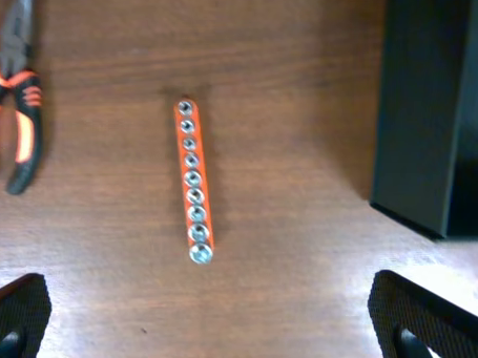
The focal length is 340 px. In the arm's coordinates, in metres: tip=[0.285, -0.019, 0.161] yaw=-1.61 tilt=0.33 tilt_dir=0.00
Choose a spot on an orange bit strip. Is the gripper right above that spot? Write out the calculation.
Orange bit strip: pixel (192, 180)
Where the gripper would land: (213, 184)
Offset right in the image ~ -0.015 m
Offset up in the image ~ 0.006 m
Image right, in the arm's axes = (cos(yaw), sin(yaw)) = (cos(-1.61), sin(-1.61)) = (-0.039, -0.999)
Image up, in the arm's axes = (-sin(yaw), cos(yaw)) = (0.999, -0.039)
Move = offset right * image right + offset up * image up = -0.015 * (-0.039, -0.999) + 0.006 * (0.999, -0.039) = (0.007, 0.015) m
Target = tip + move = (0.285, -0.019) + (0.007, 0.015) = (0.292, -0.004) m
Distance to move = sqrt(0.007**2 + 0.015**2) = 0.017 m
Lined up (within 0.02 m)? 0.017 < 0.02, so yes
